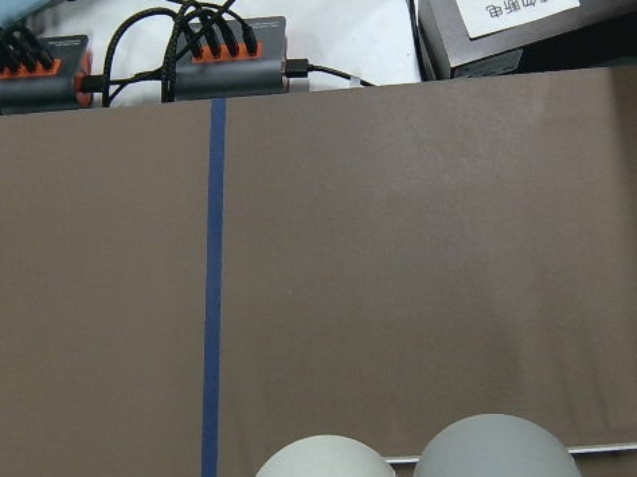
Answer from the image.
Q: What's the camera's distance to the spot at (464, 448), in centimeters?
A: 23.9 cm
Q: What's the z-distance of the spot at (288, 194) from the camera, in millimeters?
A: 400 mm
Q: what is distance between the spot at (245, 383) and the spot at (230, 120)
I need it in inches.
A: 6.8 in
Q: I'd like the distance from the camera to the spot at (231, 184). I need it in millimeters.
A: 407 mm
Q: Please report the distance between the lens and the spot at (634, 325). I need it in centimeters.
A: 35.1 cm
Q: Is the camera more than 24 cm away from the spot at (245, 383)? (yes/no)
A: yes
